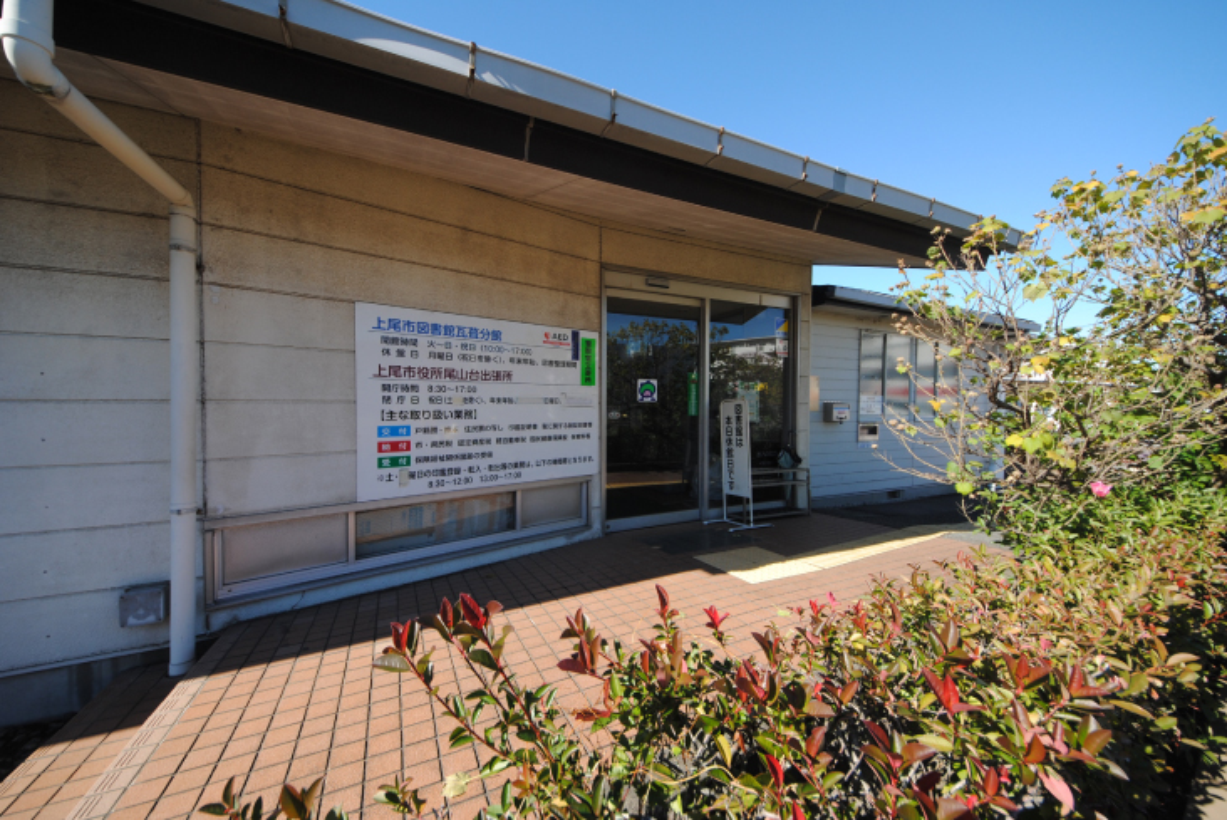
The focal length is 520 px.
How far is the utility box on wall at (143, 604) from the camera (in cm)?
337.1
